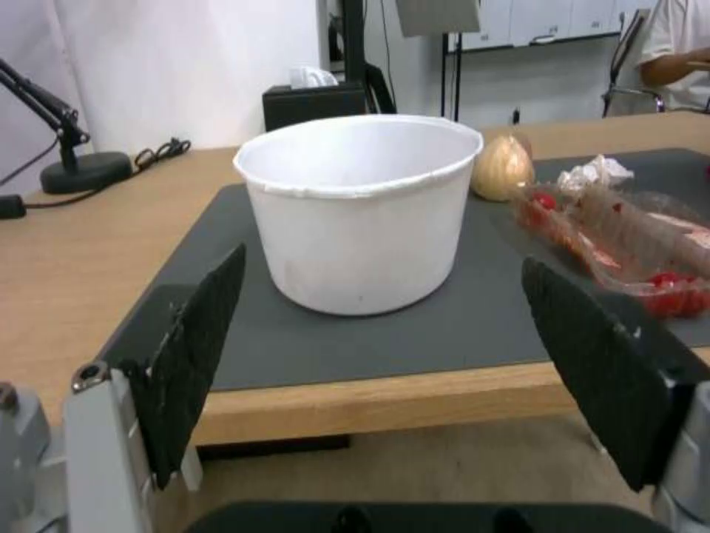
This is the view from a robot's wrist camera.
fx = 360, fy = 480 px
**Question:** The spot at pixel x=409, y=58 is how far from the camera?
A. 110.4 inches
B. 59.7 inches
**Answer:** A

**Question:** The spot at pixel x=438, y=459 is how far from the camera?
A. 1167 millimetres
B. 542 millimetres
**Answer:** A

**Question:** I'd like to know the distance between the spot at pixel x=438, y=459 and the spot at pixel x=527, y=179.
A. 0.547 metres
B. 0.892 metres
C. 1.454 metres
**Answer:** B

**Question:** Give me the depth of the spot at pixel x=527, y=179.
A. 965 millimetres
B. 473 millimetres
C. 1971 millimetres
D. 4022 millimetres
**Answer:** B

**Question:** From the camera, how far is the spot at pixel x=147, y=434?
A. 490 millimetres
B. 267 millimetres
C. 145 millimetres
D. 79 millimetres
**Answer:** D

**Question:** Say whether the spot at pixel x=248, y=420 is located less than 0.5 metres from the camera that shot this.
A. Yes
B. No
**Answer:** A

